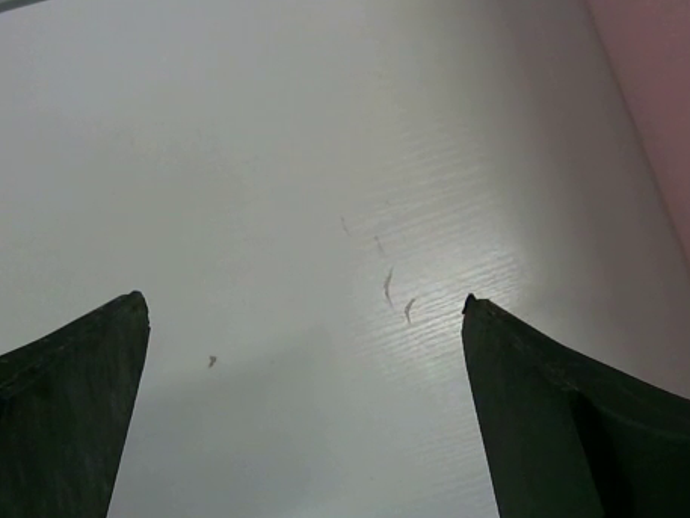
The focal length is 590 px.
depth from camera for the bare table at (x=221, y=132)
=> That's 32.3 cm.
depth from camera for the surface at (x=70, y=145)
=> That's 31.7 cm.
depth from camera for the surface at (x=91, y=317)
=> That's 12.4 cm.
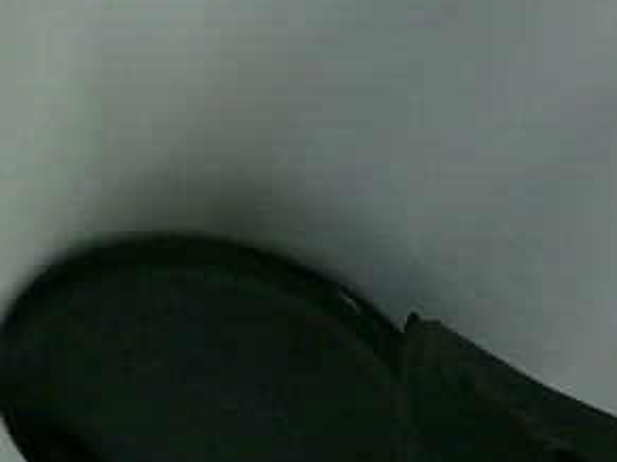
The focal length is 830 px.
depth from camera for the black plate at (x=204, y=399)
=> That's 27.0 cm.
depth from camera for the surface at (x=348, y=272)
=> That's 24.0 cm.
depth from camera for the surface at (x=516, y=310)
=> That's 23.8 cm.
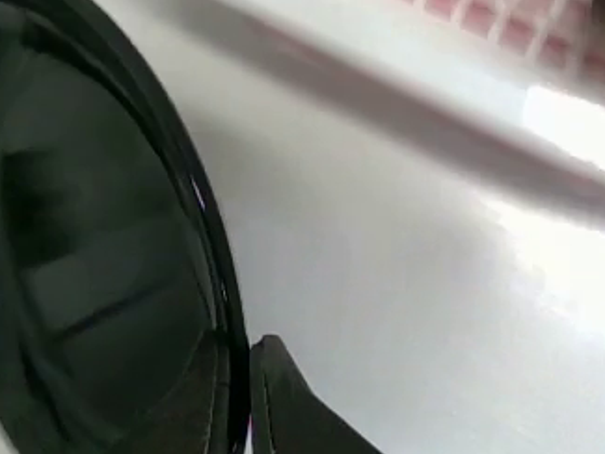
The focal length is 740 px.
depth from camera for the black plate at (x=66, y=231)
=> That's 18.3 cm.
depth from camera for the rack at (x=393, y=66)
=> That's 23.7 cm.
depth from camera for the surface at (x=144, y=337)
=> That's 17.1 cm.
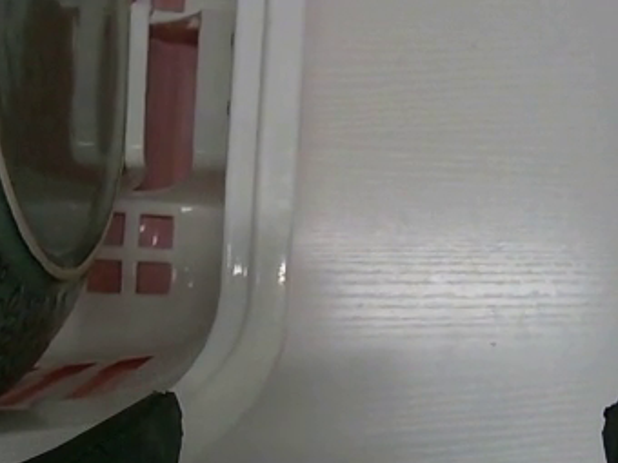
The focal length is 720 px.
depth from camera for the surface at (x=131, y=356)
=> That's 30.3 cm.
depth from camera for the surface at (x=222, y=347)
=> That's 17.3 cm.
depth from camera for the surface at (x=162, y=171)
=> That's 31.6 cm.
